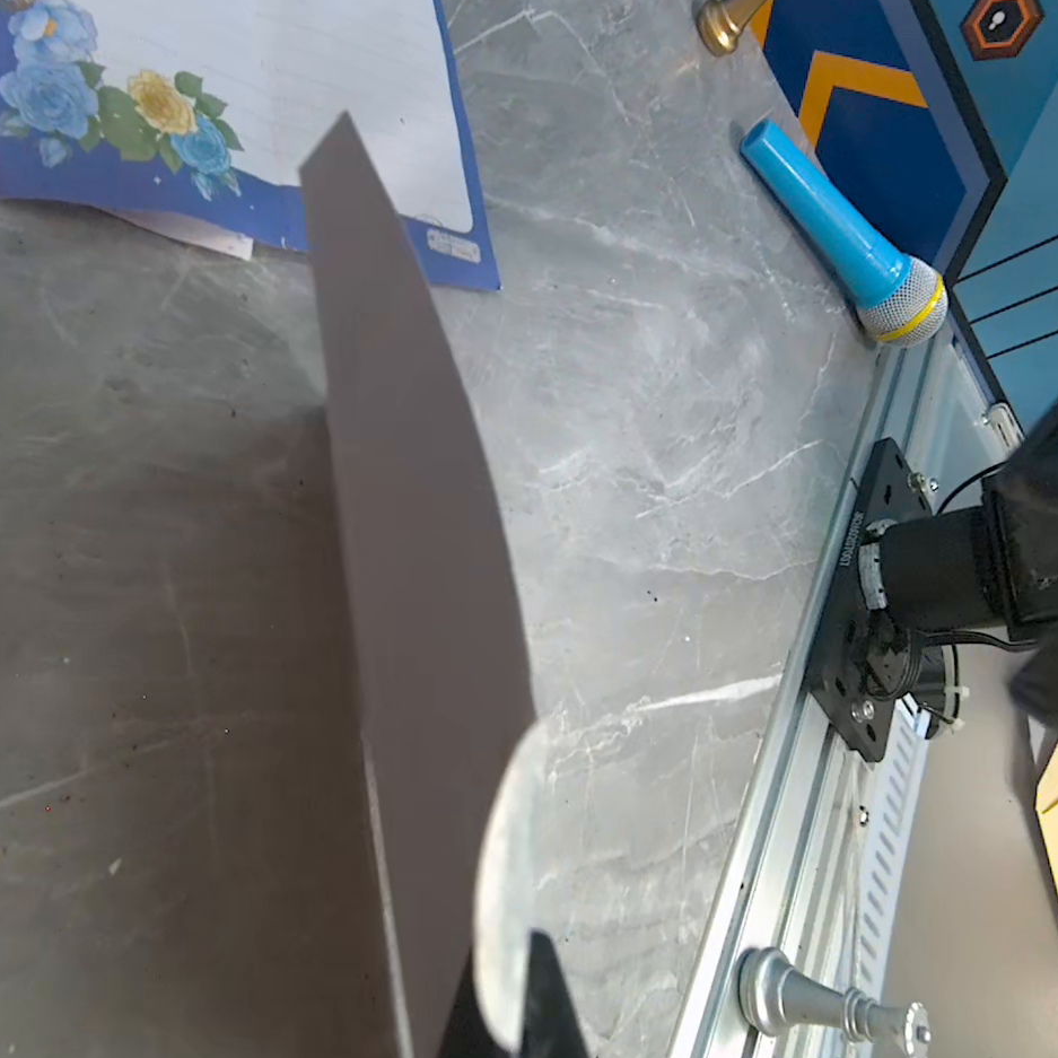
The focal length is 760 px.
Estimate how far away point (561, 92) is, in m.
0.349
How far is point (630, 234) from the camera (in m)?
0.362
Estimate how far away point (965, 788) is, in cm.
48.3
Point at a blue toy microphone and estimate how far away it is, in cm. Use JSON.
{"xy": [898, 290], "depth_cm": 48.2}
